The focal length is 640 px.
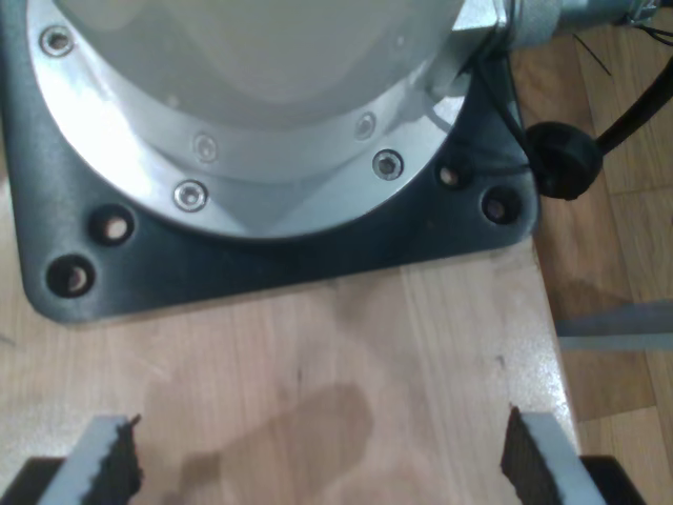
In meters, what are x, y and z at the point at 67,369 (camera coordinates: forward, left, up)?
(0.177, 0.074, -0.031)

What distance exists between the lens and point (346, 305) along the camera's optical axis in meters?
0.190

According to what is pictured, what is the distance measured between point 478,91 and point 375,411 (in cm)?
9.4

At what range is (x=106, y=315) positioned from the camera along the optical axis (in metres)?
0.174

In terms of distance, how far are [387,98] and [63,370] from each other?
0.125 m

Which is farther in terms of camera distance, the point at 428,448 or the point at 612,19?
the point at 428,448

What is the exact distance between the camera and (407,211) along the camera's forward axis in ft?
0.593

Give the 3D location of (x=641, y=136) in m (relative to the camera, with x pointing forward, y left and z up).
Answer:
(1.025, -0.482, 0.192)

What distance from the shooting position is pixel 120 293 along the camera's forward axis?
0.575 ft

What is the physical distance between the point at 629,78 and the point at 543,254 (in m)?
0.335

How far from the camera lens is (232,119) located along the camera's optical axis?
9.8cm

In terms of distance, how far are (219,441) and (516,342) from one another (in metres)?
0.092

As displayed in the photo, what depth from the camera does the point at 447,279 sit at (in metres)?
0.195

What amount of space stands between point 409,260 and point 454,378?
0.123 ft

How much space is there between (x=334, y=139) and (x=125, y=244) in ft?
0.291

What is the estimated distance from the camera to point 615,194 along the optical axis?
3.319 feet

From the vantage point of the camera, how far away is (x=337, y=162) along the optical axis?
129 millimetres

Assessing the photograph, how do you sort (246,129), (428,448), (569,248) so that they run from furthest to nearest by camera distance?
(569,248), (428,448), (246,129)

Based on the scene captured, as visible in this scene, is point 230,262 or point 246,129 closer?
point 246,129

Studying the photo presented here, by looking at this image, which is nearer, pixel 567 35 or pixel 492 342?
pixel 567 35

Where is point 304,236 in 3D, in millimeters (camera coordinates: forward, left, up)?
(168, 9, 6)

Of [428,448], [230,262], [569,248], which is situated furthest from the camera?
[569,248]

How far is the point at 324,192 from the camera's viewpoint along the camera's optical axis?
0.141m
